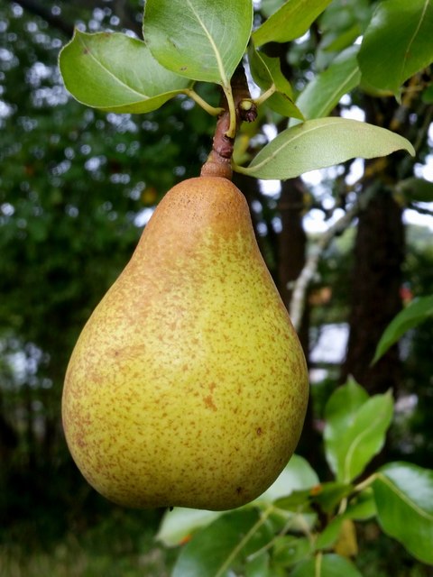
Measured in 3D, the distance from the yellow-green pear @ (x=187, y=365) to the green leaf @ (x=323, y=148) is eight centimetres.
The range from the camera to the yellow-green pear @ (x=187, y=365) is thirty-one centimetres.
The physical length of the yellow-green pear @ (x=187, y=365) comes to roughly ten centimetres.
The width of the yellow-green pear @ (x=187, y=365) is seven centimetres.
